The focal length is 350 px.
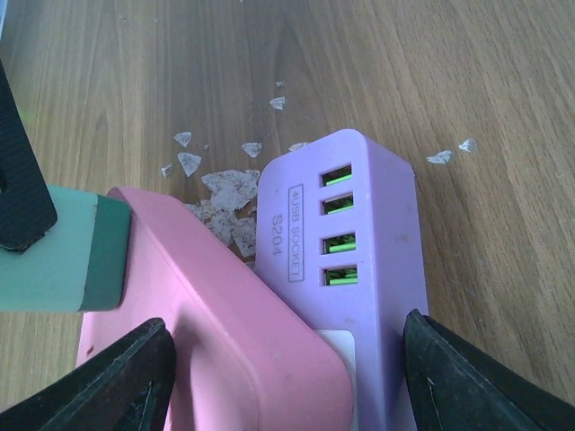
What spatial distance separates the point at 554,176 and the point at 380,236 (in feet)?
0.253

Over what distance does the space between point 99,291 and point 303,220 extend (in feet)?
0.229

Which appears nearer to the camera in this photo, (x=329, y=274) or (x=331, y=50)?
(x=329, y=274)

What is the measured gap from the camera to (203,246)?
117 millimetres

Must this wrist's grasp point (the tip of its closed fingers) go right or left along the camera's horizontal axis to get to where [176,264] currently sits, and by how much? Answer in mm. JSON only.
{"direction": "left", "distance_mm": 33}

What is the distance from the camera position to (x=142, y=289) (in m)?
0.111

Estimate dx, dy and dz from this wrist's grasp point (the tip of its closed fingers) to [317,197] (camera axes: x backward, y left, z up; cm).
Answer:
(-1.6, -0.9, 3.9)

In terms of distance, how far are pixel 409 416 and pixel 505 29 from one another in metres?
0.153

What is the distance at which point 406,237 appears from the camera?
0.106m

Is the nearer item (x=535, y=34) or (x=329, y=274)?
(x=329, y=274)

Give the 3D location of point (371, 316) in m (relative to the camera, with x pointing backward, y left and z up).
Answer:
(-0.088, -0.021, -0.025)

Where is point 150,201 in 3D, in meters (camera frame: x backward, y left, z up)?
(-0.140, 0.055, 0.006)

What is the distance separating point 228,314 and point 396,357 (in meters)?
0.044

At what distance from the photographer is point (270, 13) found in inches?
7.83

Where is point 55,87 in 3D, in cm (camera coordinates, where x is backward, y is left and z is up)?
(-26.2, 17.6, 9.8)

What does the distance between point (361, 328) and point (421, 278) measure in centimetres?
3.0

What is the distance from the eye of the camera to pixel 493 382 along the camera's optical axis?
0.060 metres

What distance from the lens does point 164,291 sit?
10.1 centimetres

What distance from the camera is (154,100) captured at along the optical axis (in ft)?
0.708

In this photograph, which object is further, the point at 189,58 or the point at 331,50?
the point at 189,58

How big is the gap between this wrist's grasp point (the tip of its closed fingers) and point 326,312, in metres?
0.012

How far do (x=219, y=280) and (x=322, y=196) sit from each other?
4.1 cm

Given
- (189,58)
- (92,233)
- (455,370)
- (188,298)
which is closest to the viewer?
(455,370)

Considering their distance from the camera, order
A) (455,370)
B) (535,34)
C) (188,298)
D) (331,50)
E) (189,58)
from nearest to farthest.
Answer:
(455,370)
(188,298)
(535,34)
(331,50)
(189,58)

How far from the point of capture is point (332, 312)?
3.81 inches

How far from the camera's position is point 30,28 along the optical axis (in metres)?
0.303

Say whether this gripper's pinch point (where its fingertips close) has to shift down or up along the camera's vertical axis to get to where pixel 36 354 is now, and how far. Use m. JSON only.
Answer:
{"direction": "down", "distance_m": 0.044}
